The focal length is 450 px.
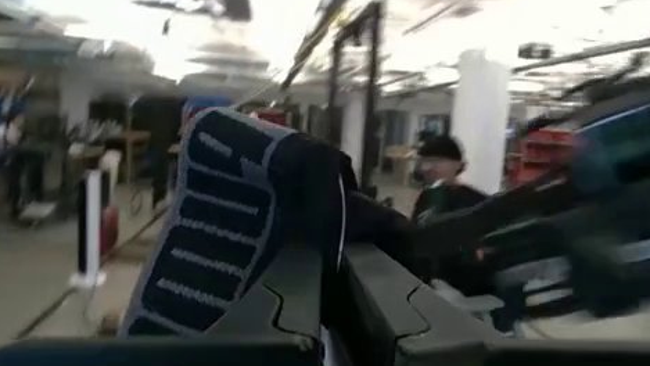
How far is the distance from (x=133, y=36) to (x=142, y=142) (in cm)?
124.7

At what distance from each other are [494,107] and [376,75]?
3.470 metres

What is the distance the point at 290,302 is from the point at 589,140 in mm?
281

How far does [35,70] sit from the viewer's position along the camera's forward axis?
4.852m

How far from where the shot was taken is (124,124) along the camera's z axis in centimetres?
523.6

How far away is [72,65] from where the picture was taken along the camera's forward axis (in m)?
4.977

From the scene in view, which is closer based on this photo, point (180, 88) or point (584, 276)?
point (584, 276)

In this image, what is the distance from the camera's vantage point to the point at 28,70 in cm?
482.5

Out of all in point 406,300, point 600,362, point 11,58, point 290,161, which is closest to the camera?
point 600,362

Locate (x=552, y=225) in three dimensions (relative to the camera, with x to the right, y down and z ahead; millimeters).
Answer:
(133, 25, 276)

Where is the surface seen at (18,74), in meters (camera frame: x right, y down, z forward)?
(-3.507, -1.246, 4.793)

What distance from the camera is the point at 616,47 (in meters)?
4.698

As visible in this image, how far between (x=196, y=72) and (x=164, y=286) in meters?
5.567

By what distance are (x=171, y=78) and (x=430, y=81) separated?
3.025 m

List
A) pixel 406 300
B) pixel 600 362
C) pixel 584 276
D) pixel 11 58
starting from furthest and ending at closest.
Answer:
1. pixel 11 58
2. pixel 584 276
3. pixel 406 300
4. pixel 600 362

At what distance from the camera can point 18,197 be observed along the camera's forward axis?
16.170 feet

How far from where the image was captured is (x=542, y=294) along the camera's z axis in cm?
27.8

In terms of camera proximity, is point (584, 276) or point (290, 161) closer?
point (290, 161)

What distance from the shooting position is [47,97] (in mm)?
4937

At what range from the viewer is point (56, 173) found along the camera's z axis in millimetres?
5086

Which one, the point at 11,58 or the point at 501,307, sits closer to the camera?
the point at 501,307

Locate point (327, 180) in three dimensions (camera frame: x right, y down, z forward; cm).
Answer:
(0.0, -0.1, 9.7)

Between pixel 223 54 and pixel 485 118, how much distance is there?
3.037 metres
